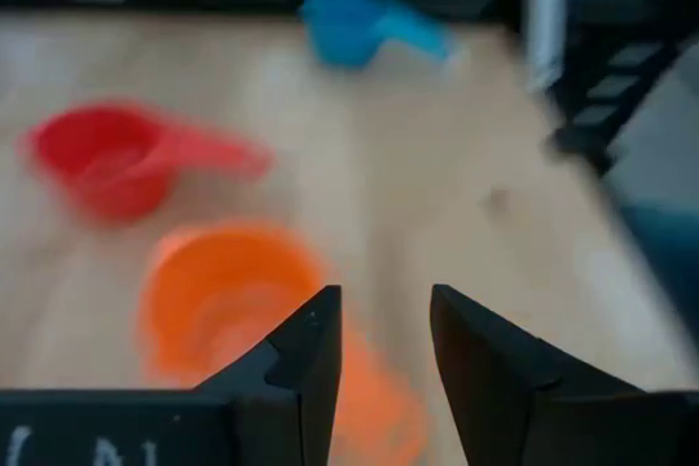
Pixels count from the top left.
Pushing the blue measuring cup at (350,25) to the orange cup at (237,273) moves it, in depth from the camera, closer
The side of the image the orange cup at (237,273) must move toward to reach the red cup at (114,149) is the left.
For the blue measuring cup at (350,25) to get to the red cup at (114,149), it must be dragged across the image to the left.
